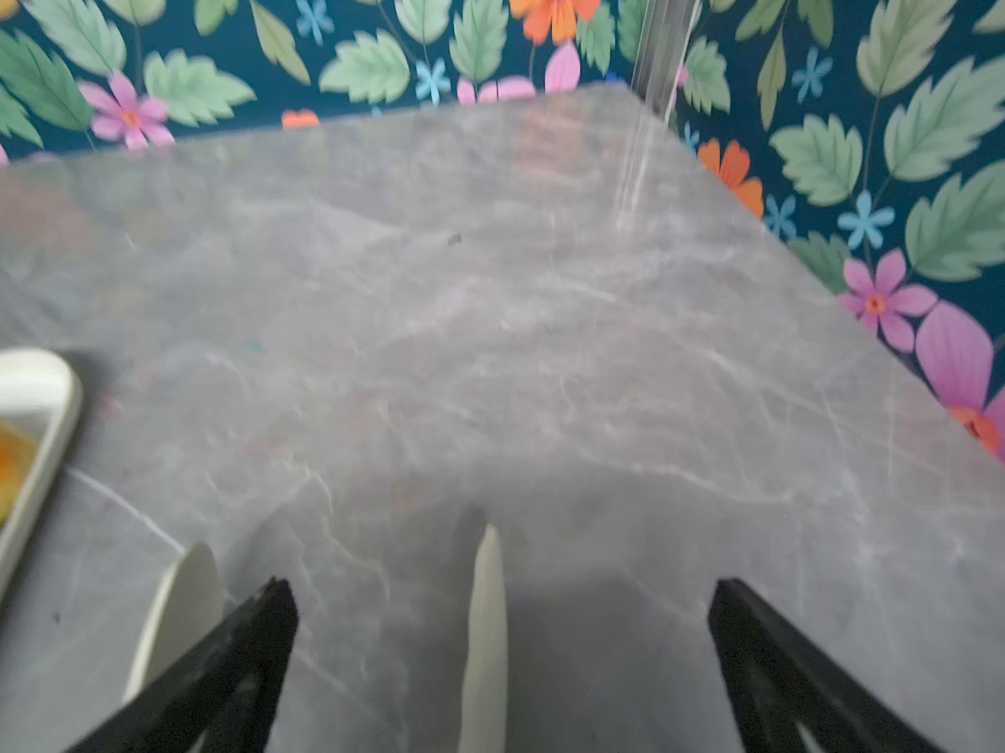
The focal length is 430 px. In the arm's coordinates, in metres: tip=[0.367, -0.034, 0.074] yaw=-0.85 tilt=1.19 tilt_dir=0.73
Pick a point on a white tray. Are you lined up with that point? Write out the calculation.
White tray: at (20, 385)
Where the gripper would land if it went straight down: (502, 655)
Gap right in the picture ≈ -0.216 m
Gap up in the picture ≈ 0.098 m
Picture right, in the arm's axes = (cos(yaw), sin(yaw)) = (cos(-0.85), sin(-0.85)) = (0.660, -0.751)
Picture up, in the arm's axes = (-sin(yaw), cos(yaw)) = (0.751, 0.660)
Move = gap right × picture right + gap up × picture up = -0.216 × (0.660, -0.751) + 0.098 × (0.751, 0.660) = (-0.069, 0.227) m
Target = tip + move = (0.367, -0.034) + (-0.069, 0.227) = (0.298, 0.193) m
Distance to move = √((-0.069)² + 0.227²) = 0.237 m
Lined up (within 0.02 m)? 0.237 ≥ 0.02, so no
